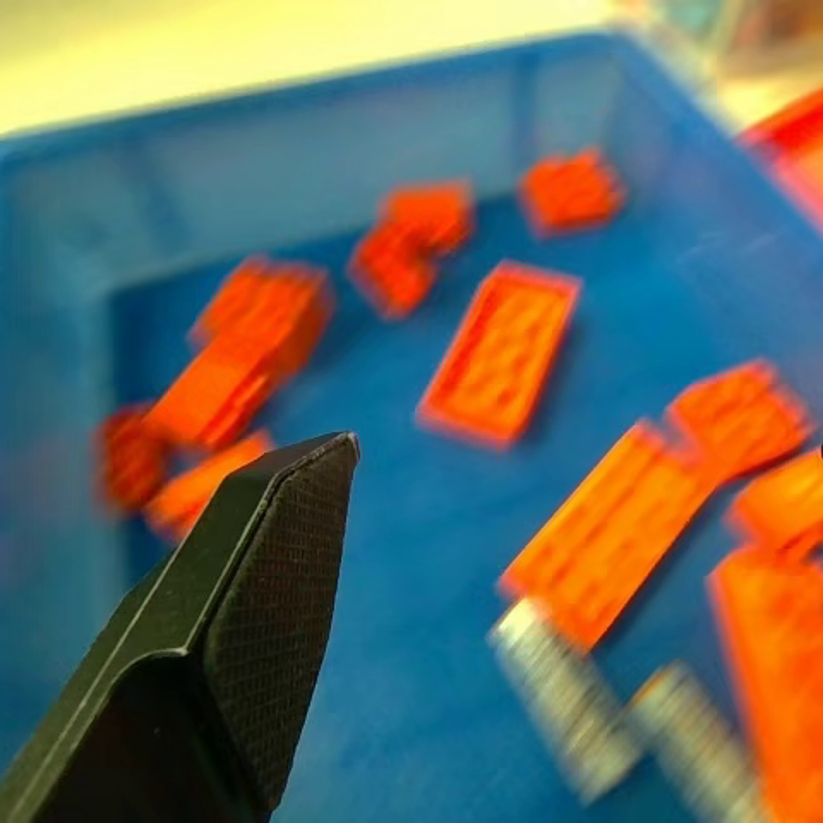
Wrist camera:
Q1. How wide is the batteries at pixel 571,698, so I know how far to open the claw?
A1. 1.9 cm

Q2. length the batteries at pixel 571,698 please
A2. 4.9 cm

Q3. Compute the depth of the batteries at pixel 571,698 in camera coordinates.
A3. 16.5 cm

